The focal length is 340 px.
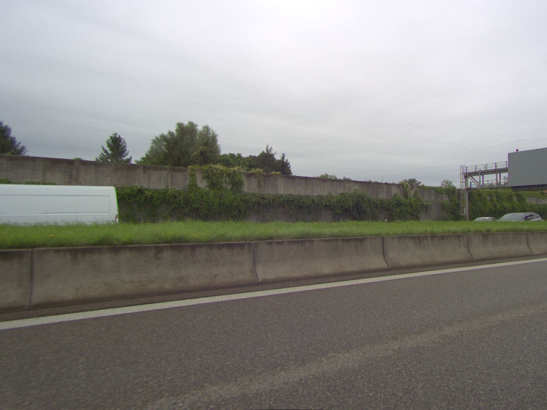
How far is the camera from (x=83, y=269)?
5.36 meters

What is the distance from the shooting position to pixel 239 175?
37.3m

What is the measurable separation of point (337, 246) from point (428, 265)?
269 cm

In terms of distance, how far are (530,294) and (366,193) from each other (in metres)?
40.4

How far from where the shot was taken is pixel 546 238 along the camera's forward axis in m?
12.3

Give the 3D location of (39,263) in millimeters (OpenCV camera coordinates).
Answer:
(-3422, 829, 5114)

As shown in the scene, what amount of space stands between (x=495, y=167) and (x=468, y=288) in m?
55.8

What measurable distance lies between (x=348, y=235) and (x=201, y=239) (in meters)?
3.47

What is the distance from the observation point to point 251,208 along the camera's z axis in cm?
3843

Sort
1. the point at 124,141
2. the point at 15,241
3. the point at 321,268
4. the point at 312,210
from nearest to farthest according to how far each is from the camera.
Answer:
the point at 15,241
the point at 321,268
the point at 312,210
the point at 124,141

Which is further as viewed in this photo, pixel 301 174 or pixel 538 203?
pixel 538 203

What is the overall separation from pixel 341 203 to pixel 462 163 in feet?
89.9

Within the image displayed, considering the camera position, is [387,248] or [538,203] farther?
[538,203]

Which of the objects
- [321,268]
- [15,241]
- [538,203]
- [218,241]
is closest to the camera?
[15,241]

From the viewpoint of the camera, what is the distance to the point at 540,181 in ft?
150

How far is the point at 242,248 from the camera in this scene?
653cm

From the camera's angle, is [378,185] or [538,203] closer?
[378,185]

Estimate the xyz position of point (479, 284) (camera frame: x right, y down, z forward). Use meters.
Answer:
(4.08, 1.51, 6.43)

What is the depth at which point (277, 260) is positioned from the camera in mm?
6882

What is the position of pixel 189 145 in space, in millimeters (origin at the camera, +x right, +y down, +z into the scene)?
(-14181, -9702, 58174)

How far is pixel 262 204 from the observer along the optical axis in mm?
38723

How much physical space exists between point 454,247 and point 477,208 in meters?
58.1

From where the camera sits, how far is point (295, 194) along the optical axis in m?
40.6
